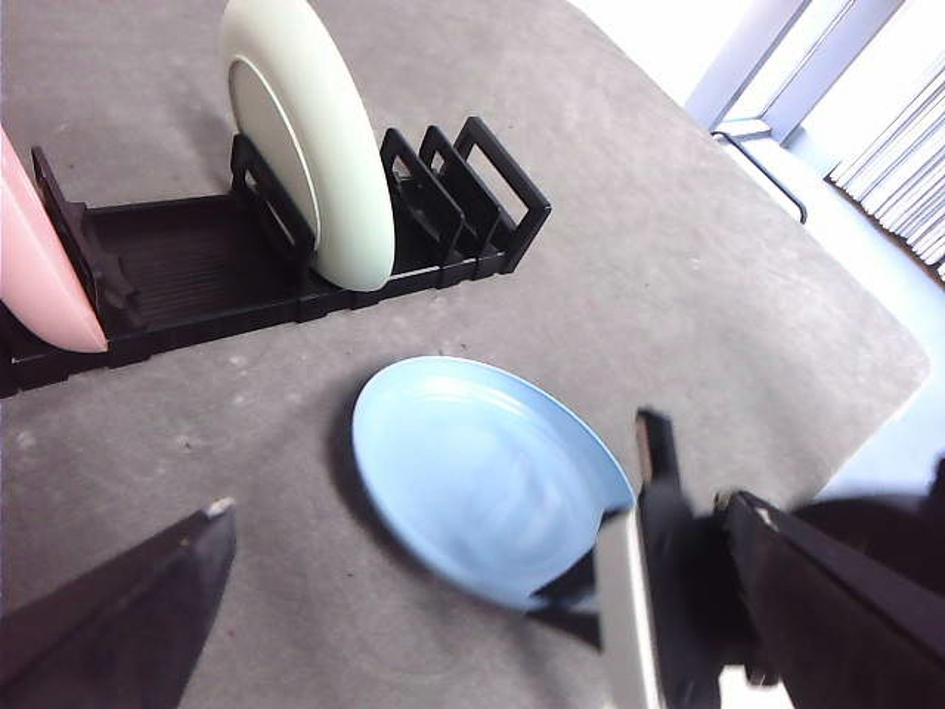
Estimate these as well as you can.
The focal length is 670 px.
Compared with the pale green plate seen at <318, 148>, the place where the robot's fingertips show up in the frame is lower.
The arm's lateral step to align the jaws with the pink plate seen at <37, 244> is 18 centimeters left.
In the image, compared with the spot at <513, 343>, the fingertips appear lower.
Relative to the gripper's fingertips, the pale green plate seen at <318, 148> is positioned 9 centimeters left, 5 centimeters up and 26 centimeters forward.
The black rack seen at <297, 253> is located 36 centimeters from the end effector's fingertips.
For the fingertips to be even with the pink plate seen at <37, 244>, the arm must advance 17 centimeters.
